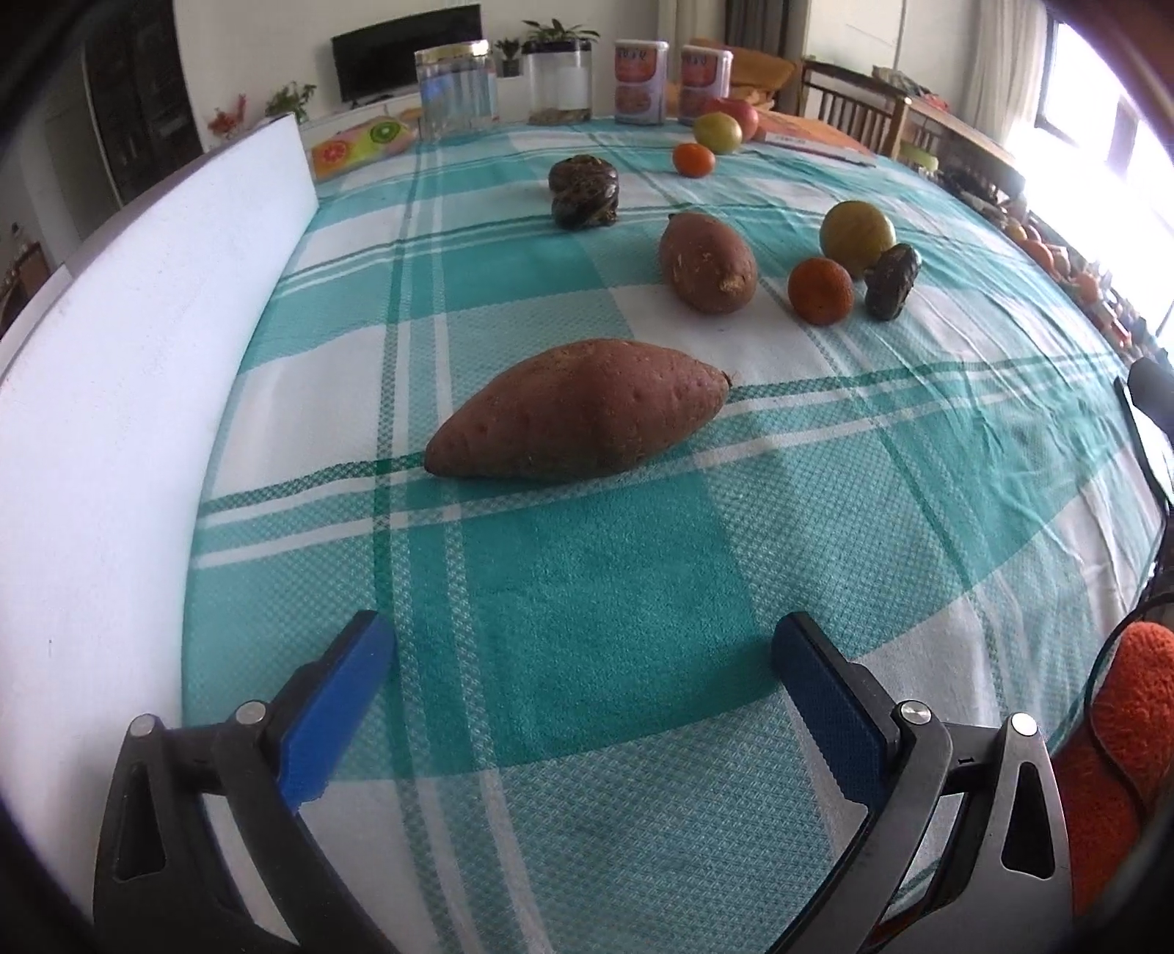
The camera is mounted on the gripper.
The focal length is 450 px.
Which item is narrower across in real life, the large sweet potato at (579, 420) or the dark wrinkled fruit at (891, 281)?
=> the dark wrinkled fruit
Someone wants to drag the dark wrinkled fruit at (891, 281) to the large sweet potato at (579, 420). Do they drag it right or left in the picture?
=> left
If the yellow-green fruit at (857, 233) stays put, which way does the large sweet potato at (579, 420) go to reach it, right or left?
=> right
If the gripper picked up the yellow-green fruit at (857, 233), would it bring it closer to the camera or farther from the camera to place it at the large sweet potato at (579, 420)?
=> closer
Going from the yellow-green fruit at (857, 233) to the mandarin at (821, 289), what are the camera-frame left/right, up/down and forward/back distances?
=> left 47 mm, down 53 mm, back 22 mm
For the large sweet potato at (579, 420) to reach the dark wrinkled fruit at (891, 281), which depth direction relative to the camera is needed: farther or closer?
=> farther
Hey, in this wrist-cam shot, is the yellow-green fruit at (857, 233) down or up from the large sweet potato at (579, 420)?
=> up
